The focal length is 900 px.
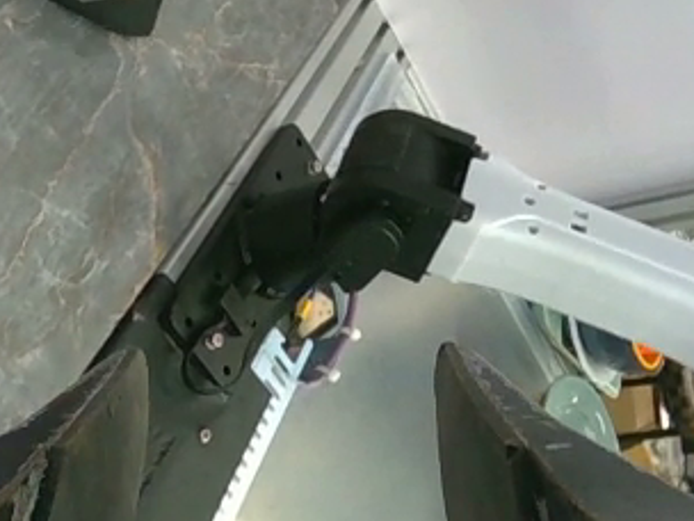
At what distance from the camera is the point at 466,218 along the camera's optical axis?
1.519 ft

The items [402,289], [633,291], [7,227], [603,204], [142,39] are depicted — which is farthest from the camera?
[603,204]

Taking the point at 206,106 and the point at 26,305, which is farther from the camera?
the point at 206,106

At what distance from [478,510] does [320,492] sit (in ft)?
1.620

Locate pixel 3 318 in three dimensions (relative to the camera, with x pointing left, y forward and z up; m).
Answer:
(0.161, 0.410, -0.027)

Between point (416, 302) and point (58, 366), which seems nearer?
point (58, 366)

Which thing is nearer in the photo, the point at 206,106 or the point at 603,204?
the point at 206,106

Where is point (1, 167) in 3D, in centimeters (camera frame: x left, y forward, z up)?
(16.8, 42.4, 4.5)

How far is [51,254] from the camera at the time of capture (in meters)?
0.440

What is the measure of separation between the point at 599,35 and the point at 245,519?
48.5cm

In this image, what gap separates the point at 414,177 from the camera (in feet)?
1.545

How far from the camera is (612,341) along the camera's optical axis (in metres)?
0.949

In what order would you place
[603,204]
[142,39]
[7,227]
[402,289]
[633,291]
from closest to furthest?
1. [7,227]
2. [633,291]
3. [142,39]
4. [402,289]
5. [603,204]

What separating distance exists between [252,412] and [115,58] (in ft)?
0.735

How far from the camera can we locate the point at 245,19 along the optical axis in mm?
617

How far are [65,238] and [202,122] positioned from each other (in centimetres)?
14.2

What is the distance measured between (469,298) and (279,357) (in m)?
0.295

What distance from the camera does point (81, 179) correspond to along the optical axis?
0.465 meters

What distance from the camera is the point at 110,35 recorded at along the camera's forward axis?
50.2 centimetres

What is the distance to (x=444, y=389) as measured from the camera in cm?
13.7

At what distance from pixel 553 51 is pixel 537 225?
0.344 metres

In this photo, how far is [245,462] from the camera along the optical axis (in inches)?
20.91

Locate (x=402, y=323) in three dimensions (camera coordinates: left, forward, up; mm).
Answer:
(-44, 719, -50)
